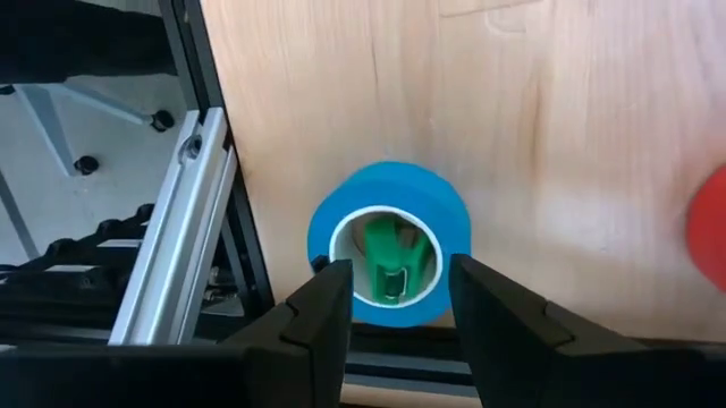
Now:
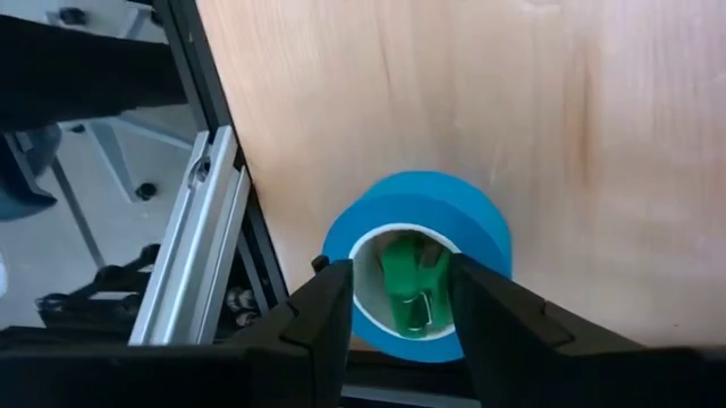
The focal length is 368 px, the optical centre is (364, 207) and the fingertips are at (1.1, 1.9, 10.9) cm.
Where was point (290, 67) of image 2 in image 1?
[286, 56]
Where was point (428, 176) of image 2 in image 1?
[404, 167]
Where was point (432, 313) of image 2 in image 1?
[408, 284]
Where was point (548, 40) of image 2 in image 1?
[511, 61]
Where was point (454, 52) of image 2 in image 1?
[433, 62]
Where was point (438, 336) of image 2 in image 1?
[408, 298]
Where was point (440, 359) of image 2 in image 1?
[410, 324]
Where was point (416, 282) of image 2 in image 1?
[400, 260]
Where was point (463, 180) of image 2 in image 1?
[432, 172]
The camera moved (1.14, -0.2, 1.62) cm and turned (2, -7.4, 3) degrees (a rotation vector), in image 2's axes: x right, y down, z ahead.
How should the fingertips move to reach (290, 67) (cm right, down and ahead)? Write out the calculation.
Same point in image 1: (286, 56)
Lens distortion: small
Corrected for the turn = (286, 56) rotated by (-2, 7.4, -3) degrees = (328, 77)
Parallax in x = 328 - 290 = 38 px
Pixels from centre = 328 - 364 = -36 px
Depth = (focal length × move right - pixels from centre × move ahead) / parallax = (368 × 1.14 - (-36) × 1.62) / 38 = (419.52 - (-58.32)) / 38 = 477.84 / 38 = 12.6 cm
Right of the camera = (x - centre x) × depth / focal length = (290 - 364) × 12.6 / 368 = -2.5 cm
Down from the camera = (y - centre y) × depth / focal length = (67 - 207) × 12.6 / 368 = -4.8 cm
Offset = (right, down, depth) - fingertips = (-2.5, -4.8, 12.6) - (1.1, 1.9, 10.9) = (-3.6, -6.7, 1.7) cm
If I closed now, would that point be between the fingertips? no
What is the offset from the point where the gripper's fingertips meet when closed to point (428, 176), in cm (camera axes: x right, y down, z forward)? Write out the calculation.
Same point in image 1: (404, 167)
Lens distortion: small
Corrected for the turn = (404, 167) rotated by (-2, 7.4, -3) degrees = (451, 176)
Parallax in x = 451 - 428 = 23 px
Pixels from centre = 451 - 364 = 87 px
Depth = (focal length × move right - pixels from centre × move ahead) / parallax = (368 × 1.14 - 87 × 1.62) / 23 = (419.52 - 140.94) / 23 = 278.58 / 23 = 12.1 cm
Right of the camera = (x - centre x) × depth / focal length = (428 - 364) × 12.1 / 368 = 2.1 cm
Down from the camera = (y - centre y) × depth / focal length = (176 - 207) × 12.1 / 368 = -1.0 cm
Offset = (right, down, depth) - fingertips = (2.1, -1.0, 12.1) - (1.1, 1.9, 10.9) = (1.0, -2.9, 1.2) cm
If I closed now, would that point be between the fingertips? no
